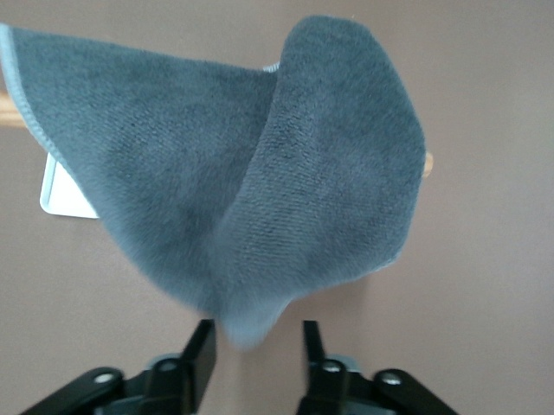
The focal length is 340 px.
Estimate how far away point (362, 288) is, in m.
0.281
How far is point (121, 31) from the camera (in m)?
0.268
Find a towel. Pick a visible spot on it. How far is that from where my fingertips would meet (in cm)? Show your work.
Where the fingertips would meet: at (258, 337), depth ≈ 16.4 cm
Towel: at (254, 189), depth ≈ 14.8 cm
Ahead = object depth − fingertip depth = 14.8 − 16.4 = -1.6 cm
Right of the fingertips ≈ -0.1 cm
Down from the fingertips ≈ -7.2 cm
Total distance = √(ahead² + right² + down²) = √((-1.6)² + (-0.1)² + (-7.2)²) = 7.4 cm
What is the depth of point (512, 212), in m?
0.310
